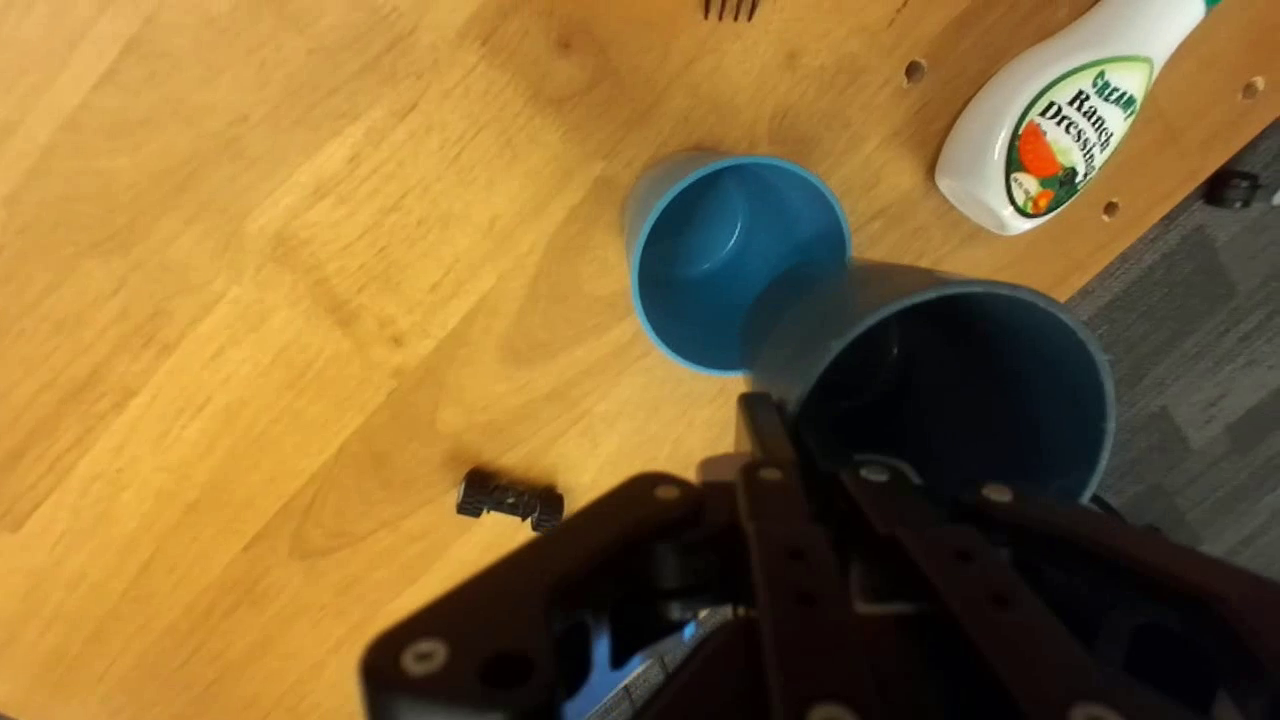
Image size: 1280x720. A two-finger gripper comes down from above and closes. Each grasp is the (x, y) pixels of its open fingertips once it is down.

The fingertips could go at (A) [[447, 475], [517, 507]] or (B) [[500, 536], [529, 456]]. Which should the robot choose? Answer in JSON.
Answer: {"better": "B", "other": "finger_hits_object"}

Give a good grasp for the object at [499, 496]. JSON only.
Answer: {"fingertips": [[500, 525], [522, 466]]}

